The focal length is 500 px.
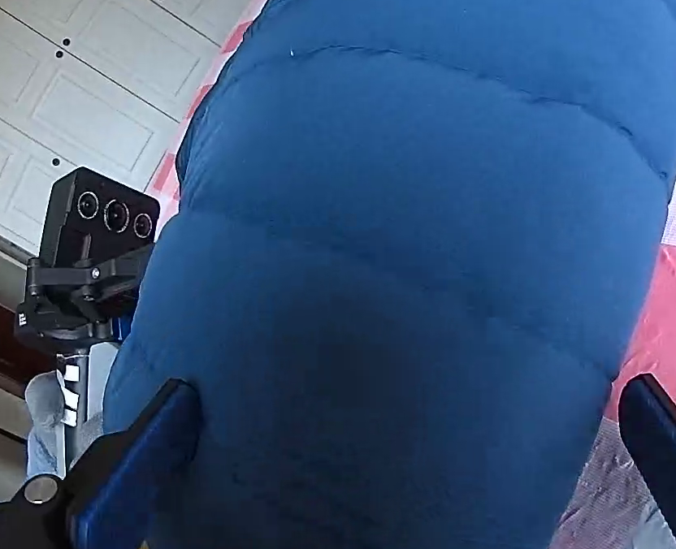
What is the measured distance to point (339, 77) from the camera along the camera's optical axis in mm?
114

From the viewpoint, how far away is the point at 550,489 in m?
0.099

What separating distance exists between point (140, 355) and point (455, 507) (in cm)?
8.7

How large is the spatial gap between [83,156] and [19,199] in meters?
0.323

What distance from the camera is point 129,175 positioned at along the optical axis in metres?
1.940

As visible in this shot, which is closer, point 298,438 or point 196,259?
point 298,438

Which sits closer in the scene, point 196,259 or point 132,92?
point 196,259

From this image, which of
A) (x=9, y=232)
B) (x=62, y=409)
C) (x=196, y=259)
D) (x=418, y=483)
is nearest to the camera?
(x=418, y=483)

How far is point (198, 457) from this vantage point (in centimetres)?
10.6

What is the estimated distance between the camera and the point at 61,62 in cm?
171.3

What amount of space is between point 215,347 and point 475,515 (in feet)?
0.220

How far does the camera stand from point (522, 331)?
0.098m

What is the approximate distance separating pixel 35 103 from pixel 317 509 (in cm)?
214.5

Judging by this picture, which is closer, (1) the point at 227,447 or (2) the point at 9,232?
(1) the point at 227,447

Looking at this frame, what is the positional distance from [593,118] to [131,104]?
213.5 cm

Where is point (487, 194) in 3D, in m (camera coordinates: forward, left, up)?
(0.101, -0.031, 0.017)

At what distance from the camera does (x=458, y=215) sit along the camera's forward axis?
0.101 metres

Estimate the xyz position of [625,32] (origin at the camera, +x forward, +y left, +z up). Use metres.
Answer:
(0.107, -0.076, 0.065)

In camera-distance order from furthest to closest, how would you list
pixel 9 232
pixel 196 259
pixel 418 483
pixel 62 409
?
pixel 9 232 → pixel 62 409 → pixel 196 259 → pixel 418 483

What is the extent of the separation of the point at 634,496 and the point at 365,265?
101 millimetres

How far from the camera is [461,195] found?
10.1cm

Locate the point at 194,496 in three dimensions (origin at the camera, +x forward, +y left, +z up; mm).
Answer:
(104, 34, -51)

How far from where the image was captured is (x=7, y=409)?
1833 mm
